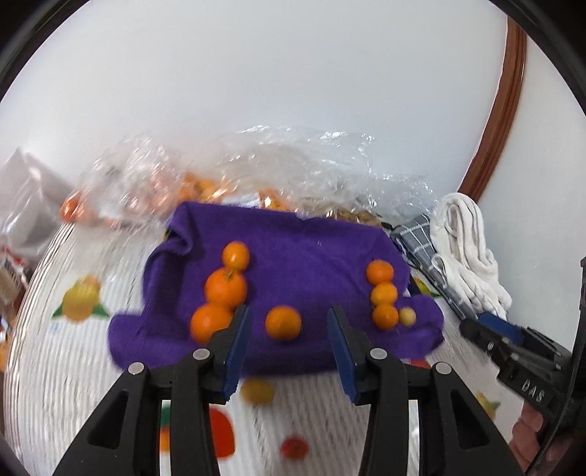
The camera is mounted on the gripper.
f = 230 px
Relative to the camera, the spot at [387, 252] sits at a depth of 13.5 inches.
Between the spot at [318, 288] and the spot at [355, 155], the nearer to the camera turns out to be the spot at [318, 288].
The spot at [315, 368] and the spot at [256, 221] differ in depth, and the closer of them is the spot at [315, 368].
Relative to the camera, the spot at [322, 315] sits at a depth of 9.8 inches.
